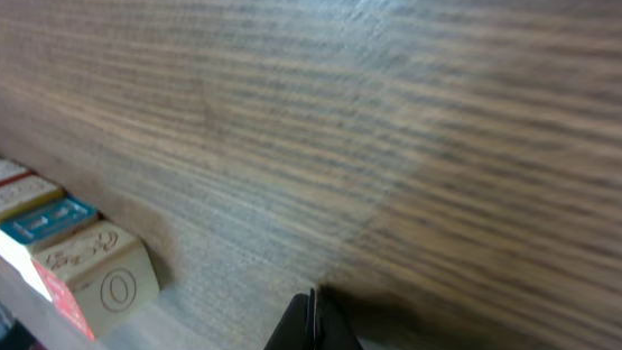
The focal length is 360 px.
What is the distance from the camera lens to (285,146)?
0.262 feet

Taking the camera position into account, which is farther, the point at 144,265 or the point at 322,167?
the point at 144,265

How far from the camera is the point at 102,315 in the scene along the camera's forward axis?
0.137 meters

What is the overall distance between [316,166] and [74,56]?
9.0 cm

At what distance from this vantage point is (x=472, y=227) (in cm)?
6.3

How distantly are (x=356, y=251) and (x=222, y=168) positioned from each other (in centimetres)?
4.1

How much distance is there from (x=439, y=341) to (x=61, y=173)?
16.9cm

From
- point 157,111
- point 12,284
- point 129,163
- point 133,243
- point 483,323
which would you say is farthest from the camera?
point 12,284

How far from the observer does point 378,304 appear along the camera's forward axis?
3.35 inches

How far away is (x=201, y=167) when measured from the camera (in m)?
0.101

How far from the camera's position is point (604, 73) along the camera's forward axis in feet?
0.145

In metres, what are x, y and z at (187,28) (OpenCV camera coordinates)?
(-0.027, -0.033, 0.081)

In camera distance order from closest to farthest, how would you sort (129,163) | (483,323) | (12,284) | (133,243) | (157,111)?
1. (483,323)
2. (157,111)
3. (129,163)
4. (133,243)
5. (12,284)

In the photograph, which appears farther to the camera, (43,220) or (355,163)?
(43,220)

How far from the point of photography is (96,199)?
153 mm

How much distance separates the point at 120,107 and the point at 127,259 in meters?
0.062

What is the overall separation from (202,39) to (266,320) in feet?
0.282

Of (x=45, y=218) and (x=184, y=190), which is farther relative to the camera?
(x=45, y=218)

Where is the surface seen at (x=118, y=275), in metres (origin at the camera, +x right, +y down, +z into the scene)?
(-0.074, 0.039, 0.139)

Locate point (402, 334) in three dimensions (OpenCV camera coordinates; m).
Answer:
(0.022, 0.038, 0.085)

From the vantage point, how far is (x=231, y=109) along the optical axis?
0.084 m

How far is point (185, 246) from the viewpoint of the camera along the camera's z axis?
12.7 centimetres
